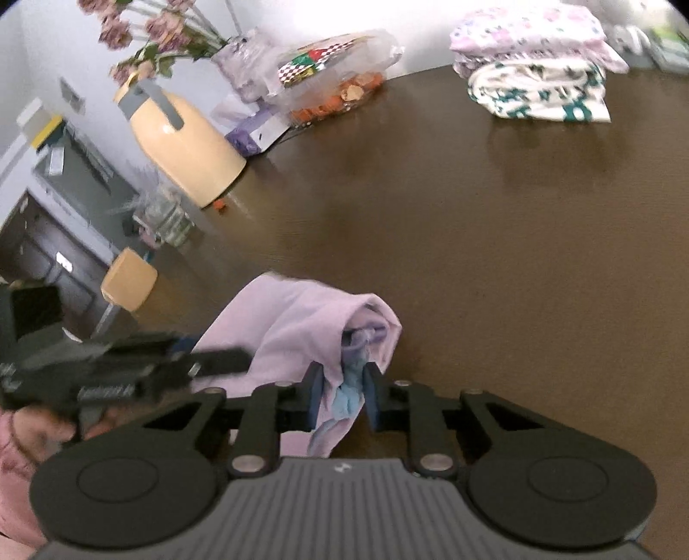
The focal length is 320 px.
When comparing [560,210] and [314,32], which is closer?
[560,210]

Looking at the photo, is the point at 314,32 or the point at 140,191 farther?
the point at 140,191

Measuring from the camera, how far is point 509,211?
0.634 ft

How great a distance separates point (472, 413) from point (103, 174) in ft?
10.806

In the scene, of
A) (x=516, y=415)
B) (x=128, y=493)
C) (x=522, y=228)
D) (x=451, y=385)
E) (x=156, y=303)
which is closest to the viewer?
(x=128, y=493)

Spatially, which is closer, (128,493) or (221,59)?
(128,493)

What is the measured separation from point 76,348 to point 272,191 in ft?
1.083

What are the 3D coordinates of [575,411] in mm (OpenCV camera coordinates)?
(103, 53, 108)

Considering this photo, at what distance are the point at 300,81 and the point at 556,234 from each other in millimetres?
436

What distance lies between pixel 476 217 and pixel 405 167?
4.40 inches

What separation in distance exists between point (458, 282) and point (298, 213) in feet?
0.708

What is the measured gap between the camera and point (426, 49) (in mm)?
426

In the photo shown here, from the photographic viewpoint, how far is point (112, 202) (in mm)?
2307

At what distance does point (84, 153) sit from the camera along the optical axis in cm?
200.4

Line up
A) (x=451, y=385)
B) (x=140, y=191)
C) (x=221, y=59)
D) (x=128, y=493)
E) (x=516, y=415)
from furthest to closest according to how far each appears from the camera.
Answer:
(x=140, y=191), (x=221, y=59), (x=451, y=385), (x=516, y=415), (x=128, y=493)

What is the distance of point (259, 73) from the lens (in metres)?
0.360

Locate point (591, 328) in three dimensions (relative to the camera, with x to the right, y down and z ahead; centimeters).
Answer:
(12.2, 1.8, 12.3)

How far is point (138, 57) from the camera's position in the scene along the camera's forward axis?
19.01 inches

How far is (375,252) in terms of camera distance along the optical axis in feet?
0.787

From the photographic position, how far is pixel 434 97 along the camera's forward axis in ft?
1.184

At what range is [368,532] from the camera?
39 mm

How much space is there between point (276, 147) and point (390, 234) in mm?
433

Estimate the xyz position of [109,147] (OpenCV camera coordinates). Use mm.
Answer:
(-1901, -1164, 1892)
